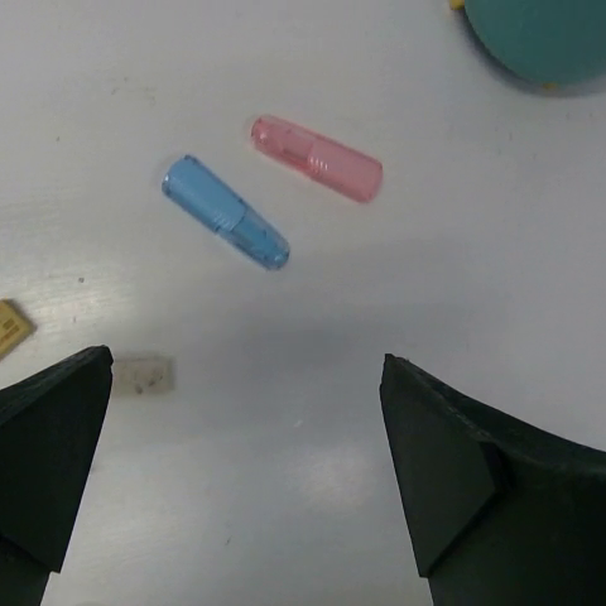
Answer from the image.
(1) The pink tube — how wide is it in reality? Use centimeters. Return JSON.
Solution: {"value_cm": 2.4}
(2) What's the z-distance of the pink tube from the camera? Use centimeters. Return JSON.
Solution: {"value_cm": 30.1}
(3) What's the distance from my viewpoint to the teal organizer? Use centimeters. Return JSON.
Solution: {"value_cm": 28.4}
(4) What's the physical length of the pink tube? Use centimeters. Return JSON.
Solution: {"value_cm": 8.6}
